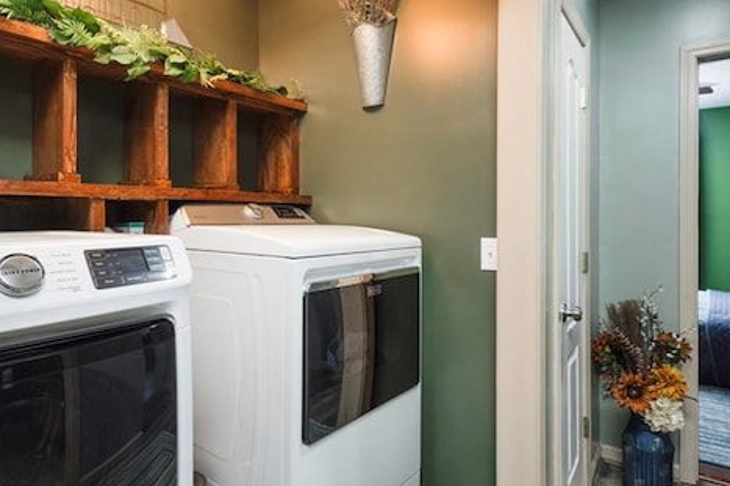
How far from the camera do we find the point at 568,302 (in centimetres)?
199

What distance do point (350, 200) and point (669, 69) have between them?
1.76 m

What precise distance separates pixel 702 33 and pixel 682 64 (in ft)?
0.53

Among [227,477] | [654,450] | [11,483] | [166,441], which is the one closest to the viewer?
[11,483]

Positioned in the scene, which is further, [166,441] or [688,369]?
[688,369]

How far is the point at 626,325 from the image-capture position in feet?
8.16

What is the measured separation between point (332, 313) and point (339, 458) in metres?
0.44

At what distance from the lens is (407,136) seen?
198 centimetres

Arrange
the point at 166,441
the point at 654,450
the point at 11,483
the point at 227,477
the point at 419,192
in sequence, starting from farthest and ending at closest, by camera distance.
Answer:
the point at 654,450
the point at 419,192
the point at 227,477
the point at 166,441
the point at 11,483

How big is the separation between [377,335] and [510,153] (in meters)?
0.74

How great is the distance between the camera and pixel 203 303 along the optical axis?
1.54 metres

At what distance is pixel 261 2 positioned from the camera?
2467 mm

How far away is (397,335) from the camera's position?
68.4 inches

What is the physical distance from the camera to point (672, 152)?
2510 millimetres

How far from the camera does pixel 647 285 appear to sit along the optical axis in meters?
2.62

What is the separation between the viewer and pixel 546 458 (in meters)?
1.69

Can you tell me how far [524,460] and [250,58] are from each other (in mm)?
2139

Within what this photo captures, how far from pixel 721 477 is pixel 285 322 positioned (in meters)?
2.51

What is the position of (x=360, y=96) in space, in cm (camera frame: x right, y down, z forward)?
(-2, -64, 210)

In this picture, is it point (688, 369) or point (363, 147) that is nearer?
point (363, 147)

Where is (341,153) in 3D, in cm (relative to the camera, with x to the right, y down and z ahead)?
(-11, -40, 217)

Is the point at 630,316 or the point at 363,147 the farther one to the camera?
the point at 630,316

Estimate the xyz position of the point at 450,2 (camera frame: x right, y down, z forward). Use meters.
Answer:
(0.33, -0.93, 1.86)
